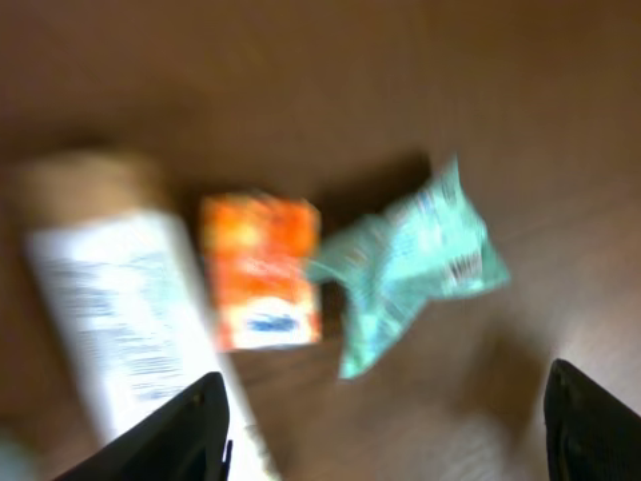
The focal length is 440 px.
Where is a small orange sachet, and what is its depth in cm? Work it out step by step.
Pixel: (261, 229)
Endpoints: (260, 196), (262, 347)
Size in the image = sqrt((262 - 260)**2 + (347 - 196)**2) = 151 px
True size ~ 7.6 cm
Depth = focal length * true size / size in the image = 440 * 7.6 / 151 = 22.1 cm
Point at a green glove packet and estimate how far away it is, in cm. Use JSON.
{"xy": [411, 255], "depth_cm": 23.3}
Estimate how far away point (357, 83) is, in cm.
25.6
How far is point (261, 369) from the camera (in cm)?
24.2
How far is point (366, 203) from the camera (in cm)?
26.1
